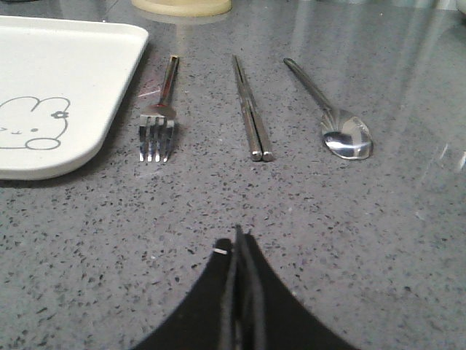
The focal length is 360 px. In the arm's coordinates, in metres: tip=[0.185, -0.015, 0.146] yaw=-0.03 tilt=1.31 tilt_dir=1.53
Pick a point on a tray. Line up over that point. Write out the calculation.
Tray: pixel (67, 71)
Spot straight below the gripper: (237, 333)
Gap right in the picture ≈ -0.146 m
Gap up in the picture ≈ 0.233 m
Picture right, in the arm's axes = (cos(yaw), sin(yaw)) = (cos(-0.03), sin(-0.03)) = (1.000, -0.030)
Picture up, in the arm's axes = (-sin(yaw), cos(yaw)) = (0.030, 1.000)
Move = gap right × picture right + gap up × picture up = -0.146 × (1.000, -0.030) + 0.233 × (0.030, 1.000) = (-0.139, 0.237) m
New position = tip + move = (0.185, -0.015) + (-0.139, 0.237) = (0.046, 0.222) m
Distance to move = √((-0.139)² + 0.237²) = 0.275 m
Lined up to begin with (within 0.02 m)? 0.275 ≥ 0.02, so no
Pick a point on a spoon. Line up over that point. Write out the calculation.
Spoon: pixel (346, 138)
Spot straight below the gripper: (237, 333)
Gap right in the picture ≈ 0.078 m
Gap up in the picture ≈ 0.137 m
Picture right, in the arm's axes = (cos(yaw), sin(yaw)) = (cos(-0.03), sin(-0.03)) = (1.000, -0.030)
Picture up, in the arm's axes = (-sin(yaw), cos(yaw)) = (0.030, 1.000)
Move = gap right × picture right + gap up × picture up = 0.078 × (1.000, -0.030) + 0.137 × (0.030, 1.000) = (0.082, 0.135) m
New position = tip + move = (0.185, -0.015) + (0.082, 0.135) = (0.267, 0.120) m
Distance to move = √(0.082² + 0.135²) = 0.158 m
Lined up to begin with (within 0.02 m)? 0.158 ≥ 0.02, so no
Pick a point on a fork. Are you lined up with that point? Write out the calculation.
Fork: pixel (157, 117)
Spot straight below the gripper: (237, 333)
Gap right in the picture ≈ -0.051 m
Gap up in the picture ≈ 0.140 m
Picture right, in the arm's axes = (cos(yaw), sin(yaw)) = (cos(-0.03), sin(-0.03)) = (1.000, -0.030)
Picture up, in the arm's axes = (-sin(yaw), cos(yaw)) = (0.030, 1.000)
Move = gap right × picture right + gap up × picture up = -0.051 × (1.000, -0.030) + 0.140 × (0.030, 1.000) = (-0.047, 0.142) m
New position = tip + move = (0.185, -0.015) + (-0.047, 0.142) = (0.138, 0.127) m
Distance to move = √((-0.047)² + 0.142²) = 0.150 m
Lined up (within 0.02 m)? 0.150 ≥ 0.02, so no
